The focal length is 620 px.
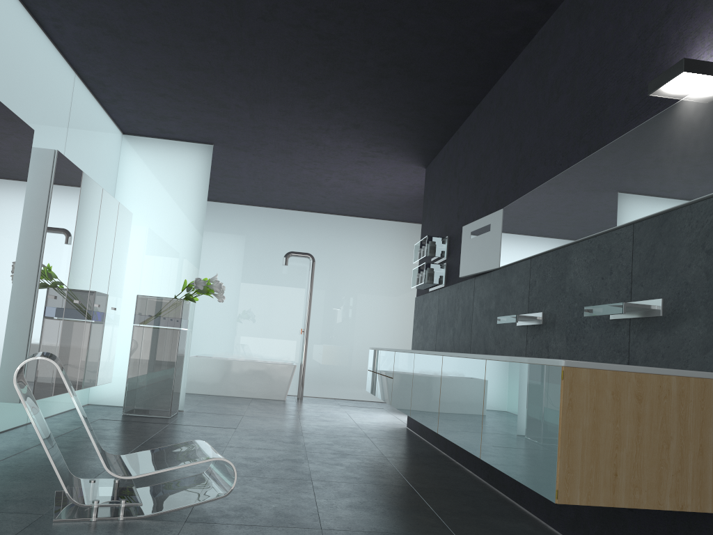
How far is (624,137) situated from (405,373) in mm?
2805

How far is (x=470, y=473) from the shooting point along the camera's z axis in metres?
5.71

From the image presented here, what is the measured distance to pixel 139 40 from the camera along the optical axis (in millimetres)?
5882

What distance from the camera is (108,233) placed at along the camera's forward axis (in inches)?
283

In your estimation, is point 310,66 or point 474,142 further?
point 474,142

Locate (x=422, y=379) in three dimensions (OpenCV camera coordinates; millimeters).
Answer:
(516, 770, 4838)

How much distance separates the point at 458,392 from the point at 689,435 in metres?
1.52

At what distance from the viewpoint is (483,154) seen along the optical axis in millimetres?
6340

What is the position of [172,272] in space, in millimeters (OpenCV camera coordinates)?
(-2570, -115, 8616)

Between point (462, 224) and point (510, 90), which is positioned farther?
point (462, 224)

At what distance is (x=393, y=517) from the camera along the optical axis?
398cm

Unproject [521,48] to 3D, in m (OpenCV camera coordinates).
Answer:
(1.45, -2.04, 5.42)

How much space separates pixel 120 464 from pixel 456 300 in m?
4.03

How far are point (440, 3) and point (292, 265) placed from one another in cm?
828

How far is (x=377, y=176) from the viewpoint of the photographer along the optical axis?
9816mm

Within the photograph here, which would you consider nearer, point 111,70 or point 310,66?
point 310,66

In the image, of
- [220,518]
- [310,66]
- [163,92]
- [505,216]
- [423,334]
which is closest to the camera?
[220,518]

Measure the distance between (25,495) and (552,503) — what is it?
10.9 feet

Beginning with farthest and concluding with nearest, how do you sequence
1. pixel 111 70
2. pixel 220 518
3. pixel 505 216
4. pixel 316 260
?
pixel 316 260
pixel 111 70
pixel 505 216
pixel 220 518

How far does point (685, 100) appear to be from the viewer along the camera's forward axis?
9.78 feet

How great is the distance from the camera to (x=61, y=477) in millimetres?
3356

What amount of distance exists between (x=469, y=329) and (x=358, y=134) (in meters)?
3.16

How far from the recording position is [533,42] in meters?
5.21
